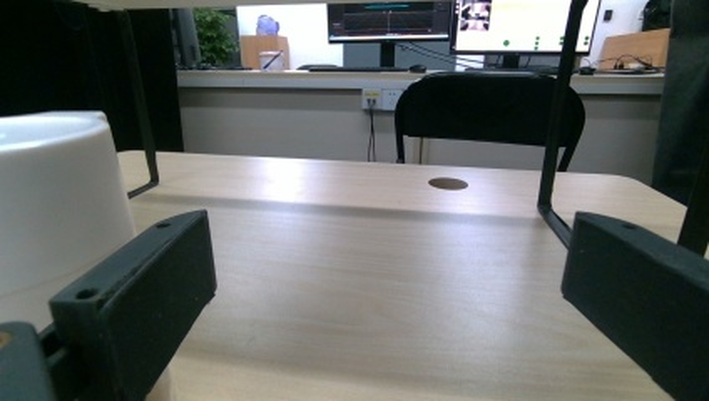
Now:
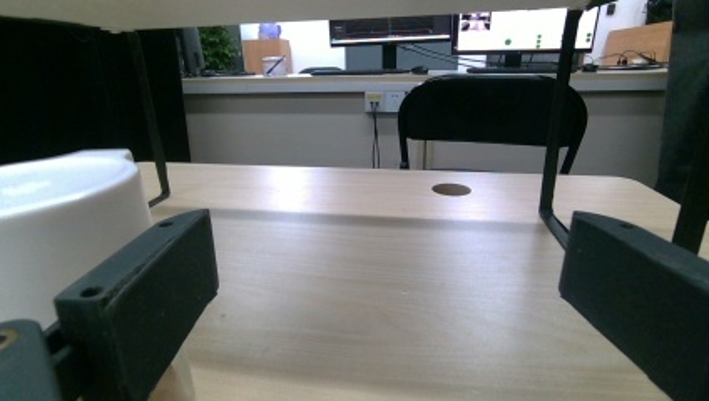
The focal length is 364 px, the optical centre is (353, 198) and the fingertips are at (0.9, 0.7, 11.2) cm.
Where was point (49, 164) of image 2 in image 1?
[10, 121]
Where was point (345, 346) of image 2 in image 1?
[335, 337]
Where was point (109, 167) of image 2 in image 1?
[76, 125]
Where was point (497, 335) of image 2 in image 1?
[494, 327]
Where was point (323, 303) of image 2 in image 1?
[314, 292]
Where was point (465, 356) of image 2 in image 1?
[461, 349]
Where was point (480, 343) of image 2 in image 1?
[477, 335]
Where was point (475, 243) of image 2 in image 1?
[473, 236]
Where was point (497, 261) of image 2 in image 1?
[495, 254]
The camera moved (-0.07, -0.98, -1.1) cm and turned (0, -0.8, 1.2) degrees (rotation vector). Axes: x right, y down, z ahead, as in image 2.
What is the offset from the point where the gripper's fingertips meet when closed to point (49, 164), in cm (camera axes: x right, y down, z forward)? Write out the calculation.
In image 1: (10, 121)
Lens distortion: small
With the camera's turn undone = (10, 121) rotated by (0, 0.8, -1.2) degrees = (18, 129)
Disparity in y = 129 − 164 = -35 px
Pixels from centre = 129 − 198 = -69 px
Depth = (focal length × move down − pixels from centre × move ahead) / disparity = (364 × (-0.98) − (-69) × (-1.1)) / (-35) = (-356.72 − 75.9) / (-35) = -432.62 / (-35) = 12.4 cm
Right of the camera = (x − centre x) × depth / focal length = (49 − 353) × 12.4 / 364 = -10.4 cm
Down from the camera = (y − centre y) × depth / focal length = (164 − 198) × 12.4 / 364 = -1.2 cm
Offset = (right, down, depth) − fingertips = (-10.4, -1.2, 12.4) − (0.9, 0.7, 11.2) = (-11.3, -1.9, 1.2) cm
Between the fingers? no
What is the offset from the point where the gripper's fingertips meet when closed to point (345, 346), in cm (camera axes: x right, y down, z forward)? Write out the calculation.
In image 1: (335, 337)
Lens distortion: small
With the camera's turn undone = (335, 337) rotated by (0, 0.8, -1.2) degrees = (343, 337)
Disparity in y = 337 − 346 = -9 px, too small to triangulate
Depth by eye ≈ 22.0 cm
Right of the camera = (x − centre x) × depth / focal length = (345 − 353) × 22.0 / 364 = -0.5 cm
Down from the camera = (y − centre y) × depth / focal length = (346 − 198) × 22.0 / 364 = 8.9 cm
Offset = (right, down, depth) − fingertips = (-0.5, 8.9, 22.0) − (0.9, 0.7, 11.2) = (-1.4, 8.2, 10.8) cm
Between the fingers? no
